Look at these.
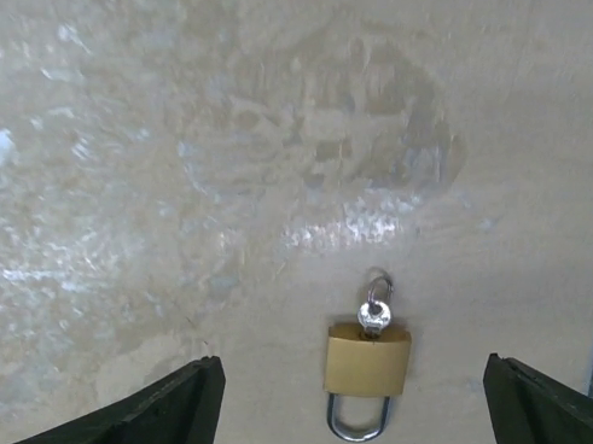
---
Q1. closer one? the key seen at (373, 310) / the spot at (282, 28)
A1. spot at (282, 28)

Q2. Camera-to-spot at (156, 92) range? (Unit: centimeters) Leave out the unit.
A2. 20.5

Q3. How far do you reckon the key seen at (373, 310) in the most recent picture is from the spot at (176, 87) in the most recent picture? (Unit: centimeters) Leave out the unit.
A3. 12.2

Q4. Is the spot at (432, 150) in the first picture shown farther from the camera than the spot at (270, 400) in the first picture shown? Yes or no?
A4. no

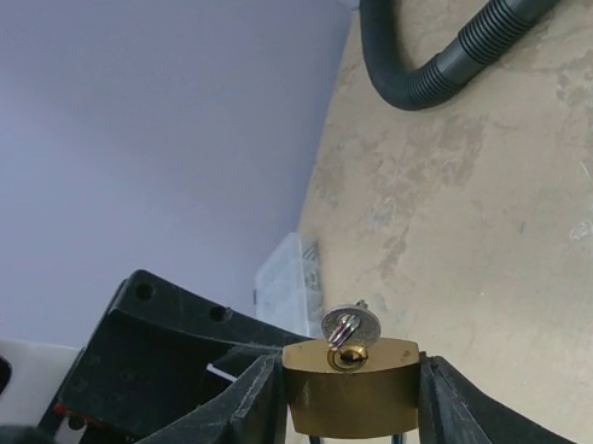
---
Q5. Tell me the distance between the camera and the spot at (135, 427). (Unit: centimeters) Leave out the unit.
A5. 21.3

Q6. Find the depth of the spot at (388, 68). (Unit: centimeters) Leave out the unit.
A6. 67.4

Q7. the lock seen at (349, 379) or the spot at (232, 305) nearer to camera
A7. lock seen at (349, 379)

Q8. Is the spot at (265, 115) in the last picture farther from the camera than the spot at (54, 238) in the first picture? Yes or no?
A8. yes

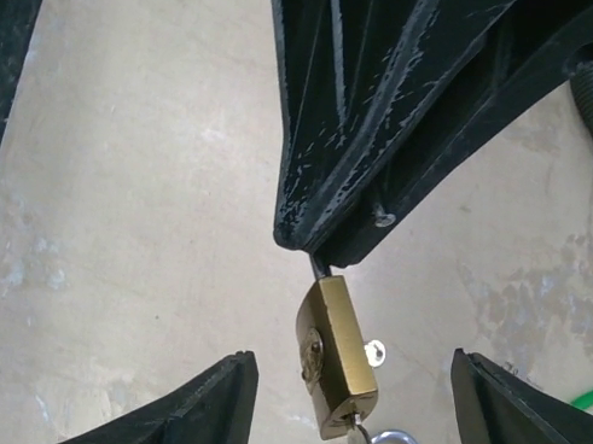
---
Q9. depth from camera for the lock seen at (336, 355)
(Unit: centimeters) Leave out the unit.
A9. 12.1

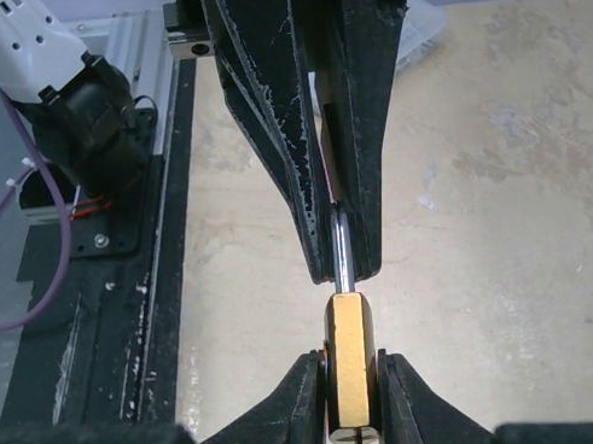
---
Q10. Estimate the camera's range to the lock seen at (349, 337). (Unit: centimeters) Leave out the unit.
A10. 11.9

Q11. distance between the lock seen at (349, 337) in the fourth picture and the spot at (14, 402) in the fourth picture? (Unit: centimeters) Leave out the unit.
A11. 44.9

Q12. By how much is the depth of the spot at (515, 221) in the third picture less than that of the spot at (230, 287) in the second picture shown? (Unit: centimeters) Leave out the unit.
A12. 39.8

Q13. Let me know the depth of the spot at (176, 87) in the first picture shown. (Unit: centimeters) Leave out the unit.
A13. 20.4

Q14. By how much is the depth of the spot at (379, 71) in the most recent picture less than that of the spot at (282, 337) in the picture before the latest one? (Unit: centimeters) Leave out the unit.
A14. 26.2

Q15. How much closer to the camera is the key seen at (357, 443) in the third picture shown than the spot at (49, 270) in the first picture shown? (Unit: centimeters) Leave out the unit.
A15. 10.3

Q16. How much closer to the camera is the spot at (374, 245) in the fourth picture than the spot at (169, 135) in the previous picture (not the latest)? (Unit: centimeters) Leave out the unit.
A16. 26.7

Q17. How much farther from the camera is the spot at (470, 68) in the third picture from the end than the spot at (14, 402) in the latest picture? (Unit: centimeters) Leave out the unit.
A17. 7.3

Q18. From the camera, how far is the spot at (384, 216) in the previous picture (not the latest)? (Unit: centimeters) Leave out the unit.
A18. 12.9

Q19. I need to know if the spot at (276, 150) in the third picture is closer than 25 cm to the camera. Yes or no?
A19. no

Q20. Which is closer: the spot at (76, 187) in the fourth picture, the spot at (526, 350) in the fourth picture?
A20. spot at (526, 350) in the fourth picture

